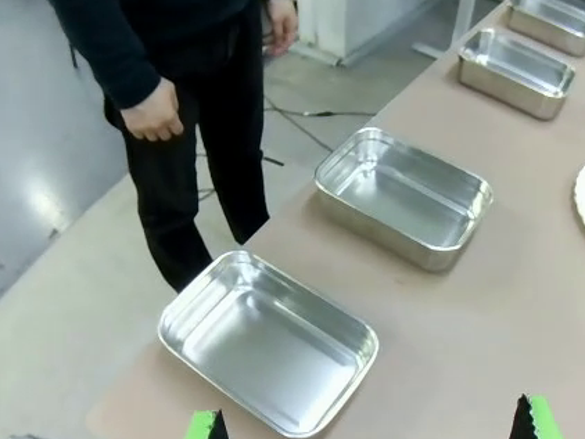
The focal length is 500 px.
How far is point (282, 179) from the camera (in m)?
1.825
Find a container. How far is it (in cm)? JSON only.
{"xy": [405, 200], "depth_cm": 61.5}
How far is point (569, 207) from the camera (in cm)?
61.7
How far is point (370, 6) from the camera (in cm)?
210.9
